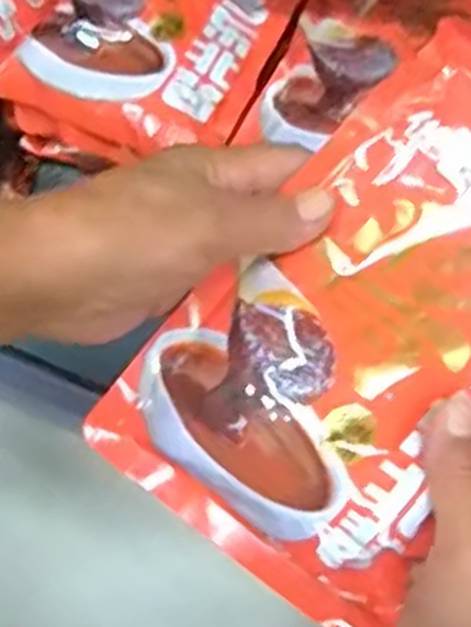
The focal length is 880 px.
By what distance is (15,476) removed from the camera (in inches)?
26.94

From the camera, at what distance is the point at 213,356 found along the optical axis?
1.267ft

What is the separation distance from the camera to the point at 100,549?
0.690m

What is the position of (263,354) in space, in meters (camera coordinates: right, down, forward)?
(0.012, 0.018, 0.374)

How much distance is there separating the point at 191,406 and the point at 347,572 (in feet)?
0.325

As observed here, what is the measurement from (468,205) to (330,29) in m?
0.234

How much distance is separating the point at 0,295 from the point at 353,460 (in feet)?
0.506

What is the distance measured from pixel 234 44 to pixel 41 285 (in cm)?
32.1

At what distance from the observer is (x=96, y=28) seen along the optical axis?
1.881ft

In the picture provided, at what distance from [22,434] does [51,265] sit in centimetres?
39.5

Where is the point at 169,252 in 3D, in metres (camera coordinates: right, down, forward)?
(-0.025, -0.022, 0.333)

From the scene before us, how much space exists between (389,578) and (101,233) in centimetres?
18.8

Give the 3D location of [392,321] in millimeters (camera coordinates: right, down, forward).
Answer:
(65, 4, 365)

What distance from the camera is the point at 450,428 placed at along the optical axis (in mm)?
345

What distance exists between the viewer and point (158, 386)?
0.396 meters

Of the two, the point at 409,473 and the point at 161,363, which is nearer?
the point at 409,473

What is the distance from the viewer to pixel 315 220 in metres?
0.377

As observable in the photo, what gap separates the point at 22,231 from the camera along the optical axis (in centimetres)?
32.0

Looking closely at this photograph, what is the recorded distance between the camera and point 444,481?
0.339m
